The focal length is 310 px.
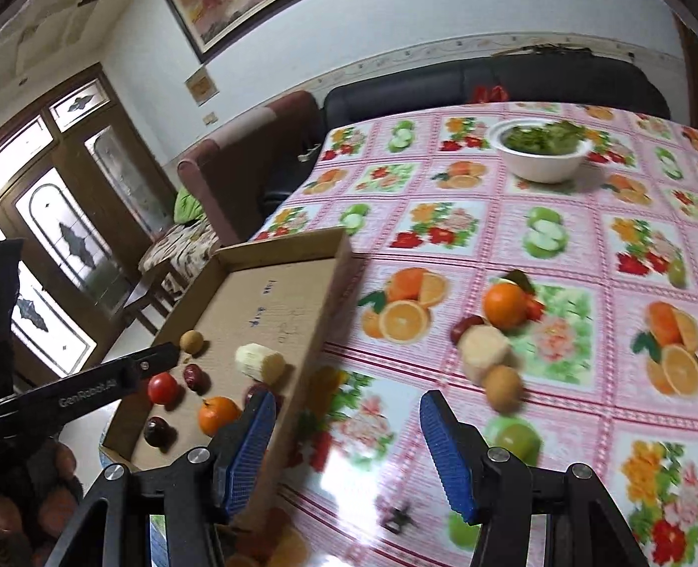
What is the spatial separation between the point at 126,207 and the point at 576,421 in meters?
3.429

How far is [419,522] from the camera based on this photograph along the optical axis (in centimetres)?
13.3

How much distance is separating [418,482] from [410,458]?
0.057 feet

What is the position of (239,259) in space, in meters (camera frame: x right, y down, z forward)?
(-0.149, -0.034, 0.401)

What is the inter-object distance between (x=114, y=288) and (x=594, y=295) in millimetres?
3366

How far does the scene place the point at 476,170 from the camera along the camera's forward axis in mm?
402

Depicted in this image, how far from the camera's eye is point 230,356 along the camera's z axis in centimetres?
28.8

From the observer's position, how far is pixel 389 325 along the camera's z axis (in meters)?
0.257

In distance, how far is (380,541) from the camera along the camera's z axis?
130mm

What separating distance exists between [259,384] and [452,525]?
6.91 inches

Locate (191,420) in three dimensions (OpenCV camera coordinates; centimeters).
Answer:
(-14.8, 12.5, 23.9)

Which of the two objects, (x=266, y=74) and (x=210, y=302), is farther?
(x=266, y=74)

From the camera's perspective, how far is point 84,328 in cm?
209.2

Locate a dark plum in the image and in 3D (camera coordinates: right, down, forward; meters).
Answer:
(159, 431), at (-0.177, 0.132, 0.219)

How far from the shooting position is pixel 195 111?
7.112 feet

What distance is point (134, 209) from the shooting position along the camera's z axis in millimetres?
2553

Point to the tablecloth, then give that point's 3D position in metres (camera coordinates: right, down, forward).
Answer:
(586, 381), at (0.162, 0.061, 0.154)

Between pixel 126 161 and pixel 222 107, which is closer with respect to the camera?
pixel 222 107

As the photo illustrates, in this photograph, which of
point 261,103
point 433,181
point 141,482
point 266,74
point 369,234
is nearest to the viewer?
point 141,482
